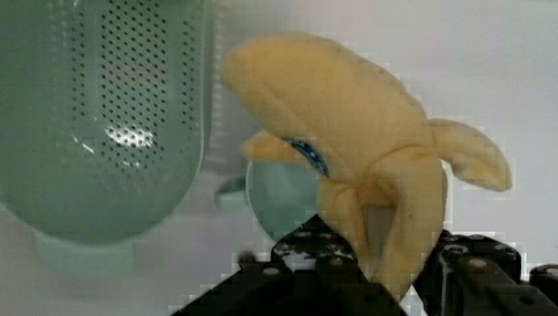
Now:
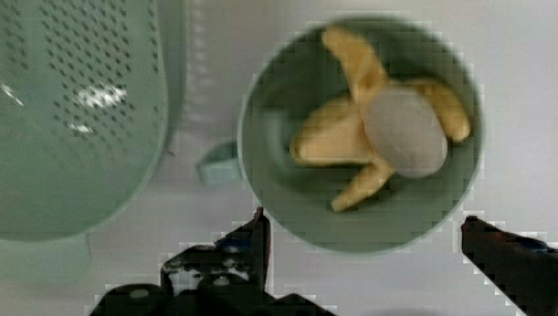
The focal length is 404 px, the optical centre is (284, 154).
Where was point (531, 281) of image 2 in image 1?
on the gripper
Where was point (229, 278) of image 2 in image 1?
on the gripper
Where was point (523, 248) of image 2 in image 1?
on the gripper
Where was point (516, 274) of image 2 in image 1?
on the gripper
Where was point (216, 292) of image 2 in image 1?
on the gripper
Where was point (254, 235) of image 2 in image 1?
on the gripper
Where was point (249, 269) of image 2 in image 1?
on the gripper
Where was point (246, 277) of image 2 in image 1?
on the gripper
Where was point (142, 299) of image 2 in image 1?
on the gripper
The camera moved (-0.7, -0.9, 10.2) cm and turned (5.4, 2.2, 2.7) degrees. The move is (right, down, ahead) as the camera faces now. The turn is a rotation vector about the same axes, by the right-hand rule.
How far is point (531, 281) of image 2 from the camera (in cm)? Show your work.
Same point in image 1: it moves with the camera, so can't triangulate
Depth by eye: about 12.5 cm
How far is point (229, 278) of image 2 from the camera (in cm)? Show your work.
Same point in image 1: it moves with the camera, so can't triangulate
Depth by eye: about 10.2 cm
